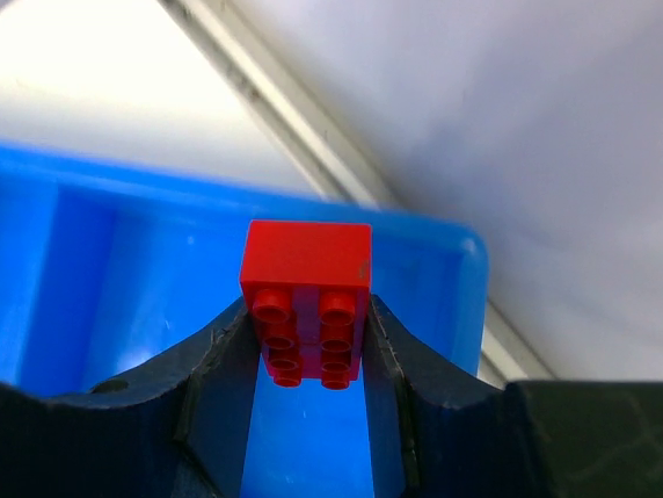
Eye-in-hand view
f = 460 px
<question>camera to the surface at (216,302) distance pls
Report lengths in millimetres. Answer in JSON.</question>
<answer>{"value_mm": 240}</answer>
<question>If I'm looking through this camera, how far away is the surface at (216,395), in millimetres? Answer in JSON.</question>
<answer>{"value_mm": 91}</answer>
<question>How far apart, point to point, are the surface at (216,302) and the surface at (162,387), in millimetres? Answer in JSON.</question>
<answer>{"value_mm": 168}</answer>
